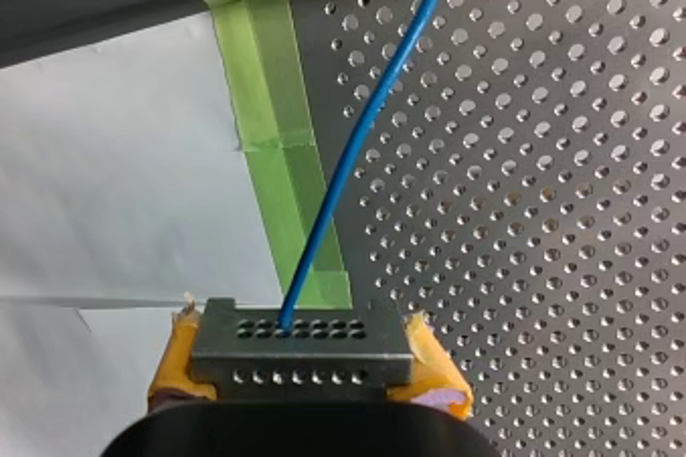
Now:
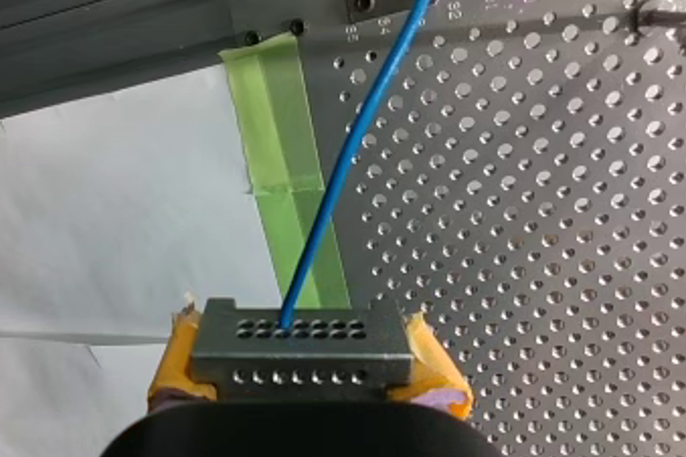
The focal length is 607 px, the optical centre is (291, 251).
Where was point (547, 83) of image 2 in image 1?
[547, 29]
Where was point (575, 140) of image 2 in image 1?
[576, 89]
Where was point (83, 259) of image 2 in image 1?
[71, 221]
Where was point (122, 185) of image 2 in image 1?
[108, 142]
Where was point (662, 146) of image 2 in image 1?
[667, 95]
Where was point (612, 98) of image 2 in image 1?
[614, 43]
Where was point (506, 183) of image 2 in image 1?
[504, 135]
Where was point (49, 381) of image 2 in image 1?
[40, 345]
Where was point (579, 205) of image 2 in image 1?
[579, 158]
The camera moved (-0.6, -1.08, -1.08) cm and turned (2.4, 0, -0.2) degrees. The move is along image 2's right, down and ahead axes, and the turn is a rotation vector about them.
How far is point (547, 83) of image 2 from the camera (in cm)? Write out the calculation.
Same point in image 1: (547, 29)
Lens distortion: small
Without the rotation = (547, 29) rotated by (-2.4, 0, 0.2) degrees = (544, 58)
Disparity in y = 58 - 83 = -25 px
Pixels from centre = 58 - 251 = -193 px
Depth = (focal length × move down - pixels from centre × move ahead) / disparity = (607 × (-1.08) - (-193) × (-1.08)) / (-25) = (-655.56 - 208.44) / (-25) = -864 / (-25) = 34.6 cm
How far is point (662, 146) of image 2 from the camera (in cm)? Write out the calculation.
Same point in image 1: (667, 95)
Lens distortion: small
Without the rotation = (667, 95) rotated by (-2.4, 0, 0.2) degrees = (664, 123)
Disparity in y = 123 - 146 = -23 px
Pixels from centre = 123 - 251 = -128 px
Depth = (focal length × move down - pixels from centre × move ahead) / disparity = (607 × (-1.08) - (-128) × (-1.08)) / (-23) = (-655.56 - 138.24) / (-23) = -793.8 / (-23) = 34.5 cm
